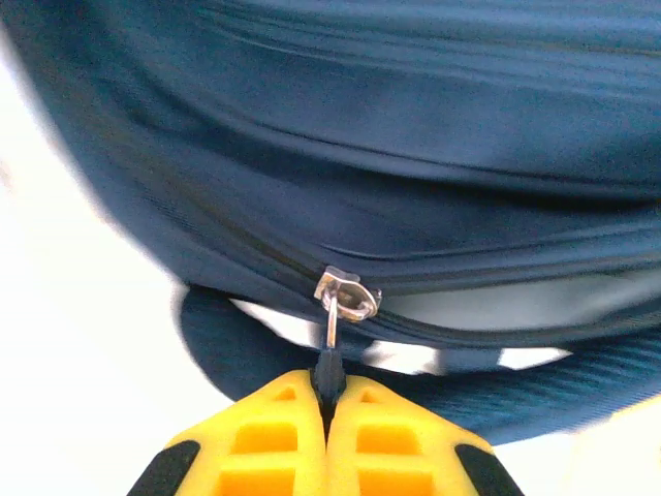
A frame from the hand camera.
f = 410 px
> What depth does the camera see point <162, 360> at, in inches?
around 6.0 inches
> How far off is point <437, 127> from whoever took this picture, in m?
around 0.134 metres
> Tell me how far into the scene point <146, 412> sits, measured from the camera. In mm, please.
around 152 millimetres
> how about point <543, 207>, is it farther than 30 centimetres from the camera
no
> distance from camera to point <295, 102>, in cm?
around 13.5 centimetres
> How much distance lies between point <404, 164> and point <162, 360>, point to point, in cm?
around 11.2 centimetres
